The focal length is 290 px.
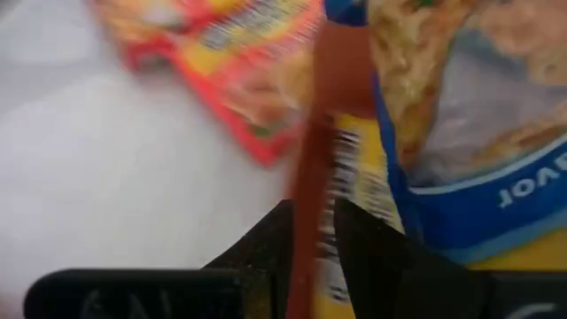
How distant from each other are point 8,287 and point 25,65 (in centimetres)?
16.9

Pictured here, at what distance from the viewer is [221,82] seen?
201 millimetres

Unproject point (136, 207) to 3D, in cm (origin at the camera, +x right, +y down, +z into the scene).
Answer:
(-9.2, 2.9, 17.8)

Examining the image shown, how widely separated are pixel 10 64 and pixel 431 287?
0.313 meters

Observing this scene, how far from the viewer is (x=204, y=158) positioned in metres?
0.196

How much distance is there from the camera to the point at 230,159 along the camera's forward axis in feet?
0.647

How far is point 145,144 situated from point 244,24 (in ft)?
0.376

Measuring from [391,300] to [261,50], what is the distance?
0.182 metres

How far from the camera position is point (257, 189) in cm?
18.8

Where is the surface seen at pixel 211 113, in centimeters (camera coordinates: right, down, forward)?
(-5.5, -3.5, 21.4)

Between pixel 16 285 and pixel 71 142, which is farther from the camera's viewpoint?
pixel 71 142

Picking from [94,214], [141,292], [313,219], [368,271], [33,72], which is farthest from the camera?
[33,72]

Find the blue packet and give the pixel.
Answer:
(461, 133)

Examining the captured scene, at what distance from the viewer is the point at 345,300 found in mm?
130

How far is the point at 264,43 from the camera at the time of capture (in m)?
0.206

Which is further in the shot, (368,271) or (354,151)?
(354,151)

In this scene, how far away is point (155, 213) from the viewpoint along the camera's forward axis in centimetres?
17.7

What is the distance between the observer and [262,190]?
18.8 centimetres
